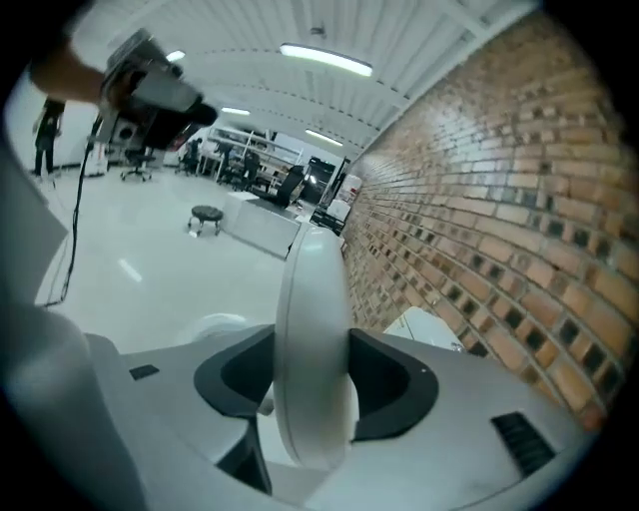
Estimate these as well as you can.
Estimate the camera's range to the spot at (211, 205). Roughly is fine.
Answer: About 2.13 m.
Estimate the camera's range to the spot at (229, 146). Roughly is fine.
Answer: About 3.80 m.
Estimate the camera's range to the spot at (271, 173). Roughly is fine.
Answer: About 4.57 m.
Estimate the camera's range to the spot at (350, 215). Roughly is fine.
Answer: About 2.17 m.
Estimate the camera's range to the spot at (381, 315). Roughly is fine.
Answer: About 0.68 m.
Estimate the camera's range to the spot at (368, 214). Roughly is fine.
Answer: About 1.46 m.
